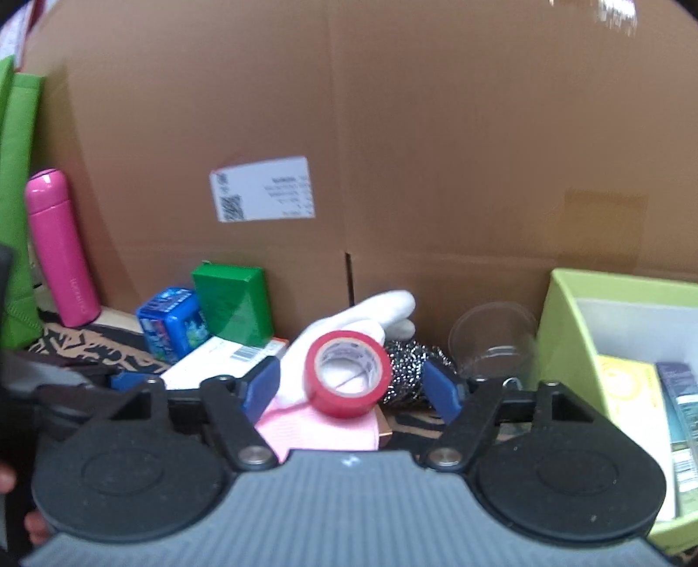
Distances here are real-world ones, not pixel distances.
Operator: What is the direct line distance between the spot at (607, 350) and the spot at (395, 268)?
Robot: 14.8 centimeters
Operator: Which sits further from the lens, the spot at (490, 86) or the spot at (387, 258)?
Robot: the spot at (387, 258)
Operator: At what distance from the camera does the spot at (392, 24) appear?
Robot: 13.1 centimeters
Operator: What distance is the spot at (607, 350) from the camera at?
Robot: 15.6 centimeters
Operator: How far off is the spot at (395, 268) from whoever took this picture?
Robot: 20.0 centimeters
